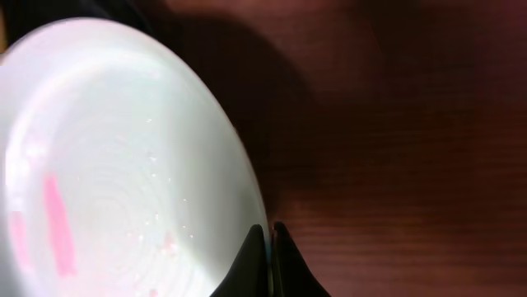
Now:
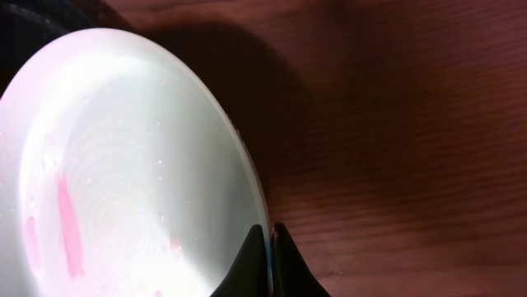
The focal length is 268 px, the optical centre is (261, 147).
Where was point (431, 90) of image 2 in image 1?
[500, 107]
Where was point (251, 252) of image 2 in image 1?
on the gripper
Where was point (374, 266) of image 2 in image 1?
out of view
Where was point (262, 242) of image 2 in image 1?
on the gripper
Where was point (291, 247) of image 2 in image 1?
on the gripper
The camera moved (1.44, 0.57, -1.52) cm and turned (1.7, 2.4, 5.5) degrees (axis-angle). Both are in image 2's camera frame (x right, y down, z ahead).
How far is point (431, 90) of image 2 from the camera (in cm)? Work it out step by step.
In image 1: (500, 107)
Lens distortion: small
Without the rotation = (500, 107) rotated by (-1.7, -2.4, -5.5) degrees = (475, 95)
Parallax in x = 475 - 431 = 44 px
Pixels from centre = 475 - 261 = 214 px
Depth = (focal length × move right - pixels from centre × move ahead) / parallax = (268 × 1.44 - 214 × (-1.52)) / 44 = (385.92 - (-325.28)) / 44 = 711.2 / 44 = 16.2 cm
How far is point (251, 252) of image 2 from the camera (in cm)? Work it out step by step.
In image 1: it moves with the camera, so can't triangulate
Estimated depth ≈ 7.2 cm
